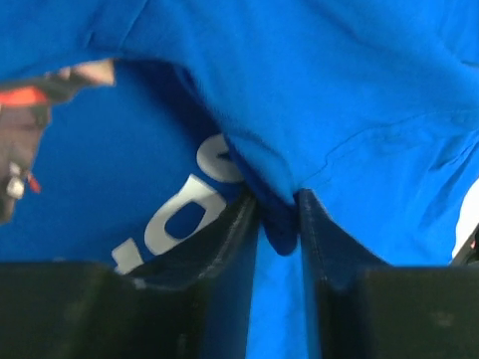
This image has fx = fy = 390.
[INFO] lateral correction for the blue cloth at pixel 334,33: right
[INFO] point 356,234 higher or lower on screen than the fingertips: lower
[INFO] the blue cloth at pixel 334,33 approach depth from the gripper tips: 4.2 cm
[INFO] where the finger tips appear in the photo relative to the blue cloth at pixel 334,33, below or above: below
